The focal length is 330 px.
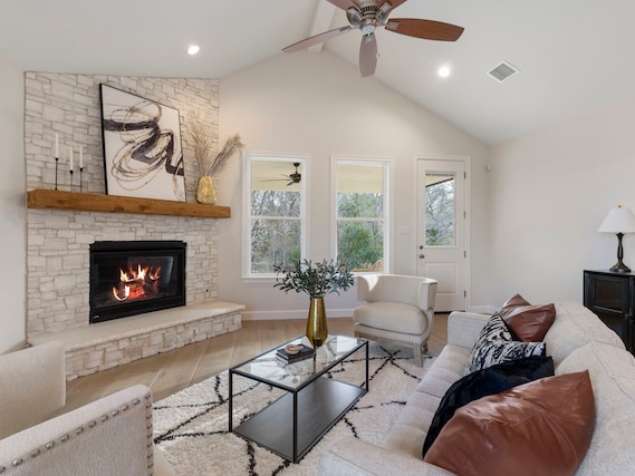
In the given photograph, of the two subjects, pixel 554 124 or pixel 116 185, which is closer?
pixel 116 185

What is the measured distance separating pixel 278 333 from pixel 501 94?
12.7 feet

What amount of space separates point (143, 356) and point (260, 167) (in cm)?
276

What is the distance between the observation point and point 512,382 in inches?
44.9

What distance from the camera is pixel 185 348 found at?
133 inches

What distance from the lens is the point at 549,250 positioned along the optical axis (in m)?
4.20

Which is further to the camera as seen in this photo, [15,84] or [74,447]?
[15,84]

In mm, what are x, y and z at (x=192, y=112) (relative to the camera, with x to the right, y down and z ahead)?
(-1594, -1604, 4157)

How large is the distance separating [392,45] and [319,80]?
111cm

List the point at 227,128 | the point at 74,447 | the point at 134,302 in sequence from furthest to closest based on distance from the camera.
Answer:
the point at 227,128 > the point at 134,302 > the point at 74,447

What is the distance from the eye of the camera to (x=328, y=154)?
4761 millimetres

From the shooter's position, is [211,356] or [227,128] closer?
[211,356]

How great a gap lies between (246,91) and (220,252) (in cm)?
223

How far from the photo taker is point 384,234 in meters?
5.01

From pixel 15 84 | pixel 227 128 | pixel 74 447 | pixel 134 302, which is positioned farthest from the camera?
pixel 227 128

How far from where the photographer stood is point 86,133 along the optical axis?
10.6 feet

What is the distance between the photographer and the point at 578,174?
3.85 m

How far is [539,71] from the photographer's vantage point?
349cm

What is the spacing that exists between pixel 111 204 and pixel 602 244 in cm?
502

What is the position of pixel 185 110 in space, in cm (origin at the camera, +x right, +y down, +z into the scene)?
(-165, -159, 409)

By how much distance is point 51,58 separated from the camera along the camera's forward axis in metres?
2.86

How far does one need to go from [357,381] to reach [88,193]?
2982mm

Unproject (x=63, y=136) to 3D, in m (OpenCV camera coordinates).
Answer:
(-2.43, -0.97, 3.06)
